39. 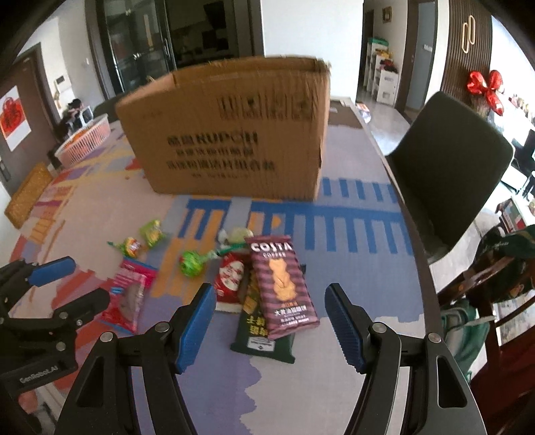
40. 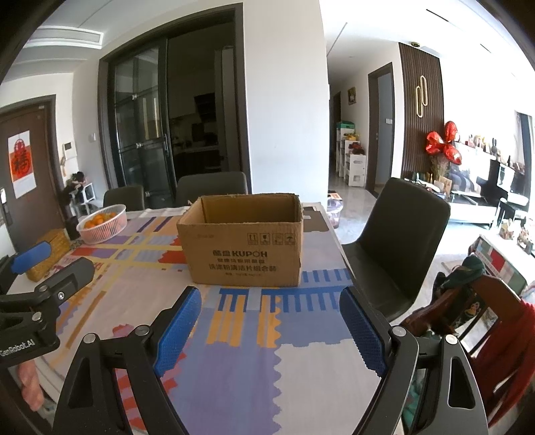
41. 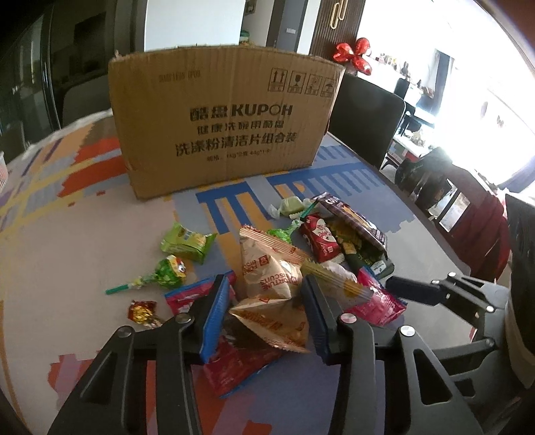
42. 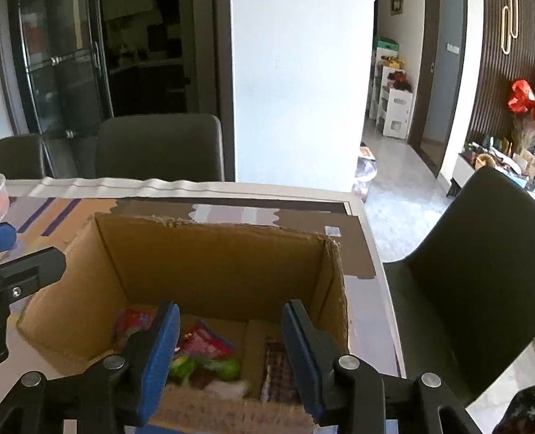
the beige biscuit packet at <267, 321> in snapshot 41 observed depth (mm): 113
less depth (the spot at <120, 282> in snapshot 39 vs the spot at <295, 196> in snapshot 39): spot at <120, 282> in snapshot 39
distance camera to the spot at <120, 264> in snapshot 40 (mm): 489
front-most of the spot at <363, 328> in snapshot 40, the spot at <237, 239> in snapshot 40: spot at <363, 328> in snapshot 40
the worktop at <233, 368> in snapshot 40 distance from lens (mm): 257
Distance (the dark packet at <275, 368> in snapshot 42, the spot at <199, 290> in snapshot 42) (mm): 120
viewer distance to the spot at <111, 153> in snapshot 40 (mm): 1567
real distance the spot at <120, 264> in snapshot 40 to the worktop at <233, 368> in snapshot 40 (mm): 469
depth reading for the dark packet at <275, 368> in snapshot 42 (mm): 280
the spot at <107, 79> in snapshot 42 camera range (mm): 1290
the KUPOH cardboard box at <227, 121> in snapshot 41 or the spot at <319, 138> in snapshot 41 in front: KUPOH cardboard box at <227, 121> in snapshot 41
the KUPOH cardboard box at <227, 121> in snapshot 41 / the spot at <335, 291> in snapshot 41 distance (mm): 168
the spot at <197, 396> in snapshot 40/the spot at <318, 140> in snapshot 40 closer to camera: spot at <197, 396> in snapshot 40
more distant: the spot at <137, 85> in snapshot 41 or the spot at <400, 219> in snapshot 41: spot at <400, 219> in snapshot 41
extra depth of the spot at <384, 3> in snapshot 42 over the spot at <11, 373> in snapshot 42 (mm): 2981
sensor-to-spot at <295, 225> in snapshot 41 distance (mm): 181
